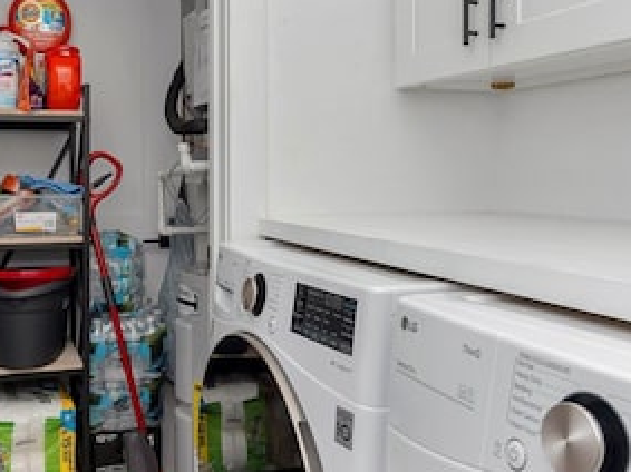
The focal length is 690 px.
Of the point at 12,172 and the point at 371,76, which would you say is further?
the point at 12,172

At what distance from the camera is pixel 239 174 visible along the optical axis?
5.01ft

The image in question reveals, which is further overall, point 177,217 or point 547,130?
point 177,217

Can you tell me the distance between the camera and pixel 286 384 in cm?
107

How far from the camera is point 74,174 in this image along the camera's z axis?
224 cm

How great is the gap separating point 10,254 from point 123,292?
1.43ft

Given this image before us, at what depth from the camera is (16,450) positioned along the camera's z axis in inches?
81.1

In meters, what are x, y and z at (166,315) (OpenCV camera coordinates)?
(-0.54, 0.28, 2.42)

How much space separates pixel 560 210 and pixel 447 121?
331 millimetres

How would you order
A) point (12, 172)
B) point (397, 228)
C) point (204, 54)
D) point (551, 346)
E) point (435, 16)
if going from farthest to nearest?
point (12, 172)
point (204, 54)
point (435, 16)
point (397, 228)
point (551, 346)

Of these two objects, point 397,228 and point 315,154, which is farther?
point 315,154

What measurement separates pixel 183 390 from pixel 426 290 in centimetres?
138

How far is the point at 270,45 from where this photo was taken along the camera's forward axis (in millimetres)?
1552

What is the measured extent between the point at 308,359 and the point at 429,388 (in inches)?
9.8

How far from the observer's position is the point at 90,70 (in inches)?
96.7

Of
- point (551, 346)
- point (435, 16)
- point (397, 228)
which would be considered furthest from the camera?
point (435, 16)

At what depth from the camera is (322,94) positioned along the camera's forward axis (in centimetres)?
162

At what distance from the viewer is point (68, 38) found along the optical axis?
2240 millimetres

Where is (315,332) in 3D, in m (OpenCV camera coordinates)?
(-0.01, 0.13, 1.00)

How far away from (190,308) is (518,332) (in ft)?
4.96

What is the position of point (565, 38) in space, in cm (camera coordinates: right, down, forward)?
(42, -35, 126)

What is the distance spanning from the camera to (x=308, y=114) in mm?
1607

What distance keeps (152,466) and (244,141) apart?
122 centimetres
